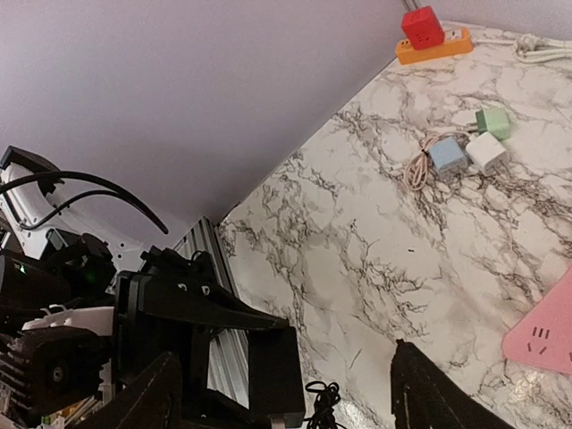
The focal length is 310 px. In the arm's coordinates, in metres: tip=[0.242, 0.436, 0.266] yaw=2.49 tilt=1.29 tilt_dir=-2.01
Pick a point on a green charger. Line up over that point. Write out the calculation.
Green charger: pixel (493, 121)
Going straight down, the gripper lands at: (431, 405)
Error right in the image: about 0.199 m
Error up in the image: about 0.279 m
Image right, in the arm's axes = (cos(yaw), sin(yaw)) = (cos(2.49), sin(2.49)) = (-0.795, 0.606)
Image up, in the arm's axes = (-sin(yaw), cos(yaw)) = (-0.606, -0.795)
Move = error right * image right + error up * image up = 0.199 * (-0.795, 0.606) + 0.279 * (-0.606, -0.795) = (-0.327, -0.101) m
New position = tip + move = (0.242, 0.436) + (-0.327, -0.101) = (-0.085, 0.335) m
Length of the move = sqrt((-0.327)^2 + (-0.101)^2) = 0.342 m
Lined up already (within 0.02 m)? 0.342 >= 0.02, so no
